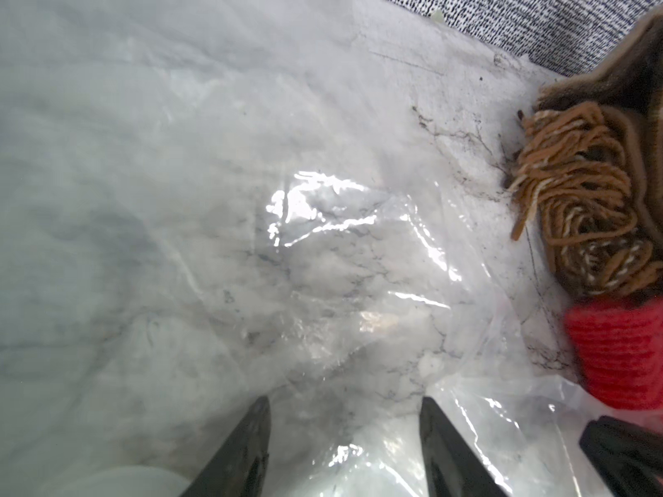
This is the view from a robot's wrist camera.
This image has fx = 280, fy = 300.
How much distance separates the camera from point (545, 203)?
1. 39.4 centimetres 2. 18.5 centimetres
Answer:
2
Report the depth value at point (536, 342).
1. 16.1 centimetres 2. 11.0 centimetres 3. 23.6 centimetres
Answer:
1
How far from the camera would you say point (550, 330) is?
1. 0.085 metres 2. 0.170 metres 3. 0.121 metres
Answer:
2
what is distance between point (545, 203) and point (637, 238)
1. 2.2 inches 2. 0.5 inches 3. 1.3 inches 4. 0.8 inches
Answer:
1
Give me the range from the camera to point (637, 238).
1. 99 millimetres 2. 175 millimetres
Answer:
2
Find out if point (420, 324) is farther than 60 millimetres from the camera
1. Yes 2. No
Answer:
1
